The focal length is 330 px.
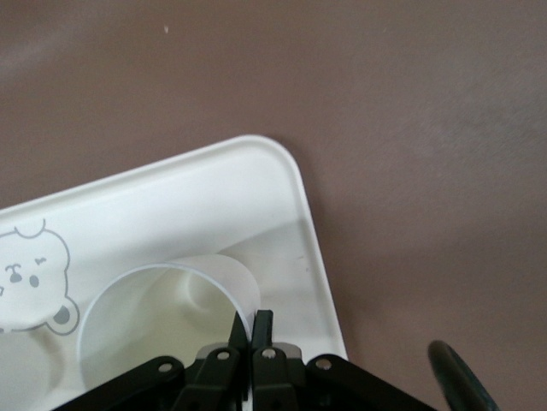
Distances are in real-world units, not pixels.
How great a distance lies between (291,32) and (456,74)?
0.347 feet

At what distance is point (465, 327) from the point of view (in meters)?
0.207

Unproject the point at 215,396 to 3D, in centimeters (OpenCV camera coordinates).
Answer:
(-1.6, 5.2, 8.9)

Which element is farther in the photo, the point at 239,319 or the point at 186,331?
the point at 186,331

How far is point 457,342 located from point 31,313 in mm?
313

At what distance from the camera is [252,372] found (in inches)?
4.35

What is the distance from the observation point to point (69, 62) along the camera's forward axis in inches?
9.54

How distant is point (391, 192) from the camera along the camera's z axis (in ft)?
0.689

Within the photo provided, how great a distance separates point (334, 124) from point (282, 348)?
0.465ft

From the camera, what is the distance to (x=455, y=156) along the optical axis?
7.96 inches

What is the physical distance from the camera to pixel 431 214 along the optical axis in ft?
0.678

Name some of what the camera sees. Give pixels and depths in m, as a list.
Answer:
- tray [172, 206]: 0.232 m

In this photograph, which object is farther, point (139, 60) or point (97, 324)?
point (139, 60)

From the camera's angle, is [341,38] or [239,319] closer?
[239,319]

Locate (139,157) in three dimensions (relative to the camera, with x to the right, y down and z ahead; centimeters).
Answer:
(-9.8, -3.6, 23.8)

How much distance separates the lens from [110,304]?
149mm

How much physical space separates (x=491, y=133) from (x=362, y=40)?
97 millimetres

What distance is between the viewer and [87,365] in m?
0.136
